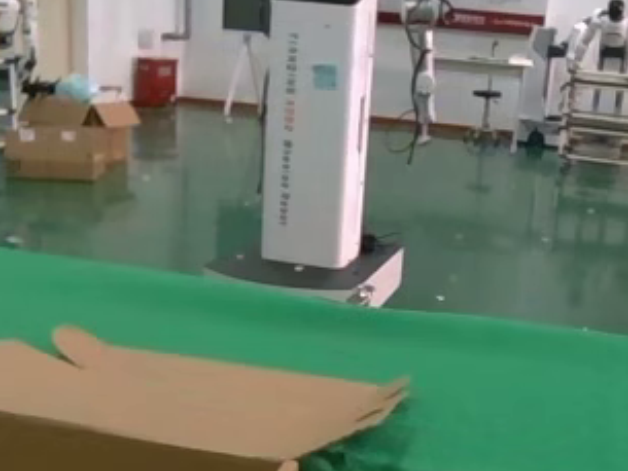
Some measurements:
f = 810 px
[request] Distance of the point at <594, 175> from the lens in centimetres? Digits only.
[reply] 566.3
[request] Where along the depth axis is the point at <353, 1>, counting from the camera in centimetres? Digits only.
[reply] 243.8
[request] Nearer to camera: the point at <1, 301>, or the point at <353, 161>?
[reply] point at <1, 301>
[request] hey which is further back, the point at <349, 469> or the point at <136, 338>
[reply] point at <136, 338>
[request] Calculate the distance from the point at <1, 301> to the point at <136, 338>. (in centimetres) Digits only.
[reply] 16.1
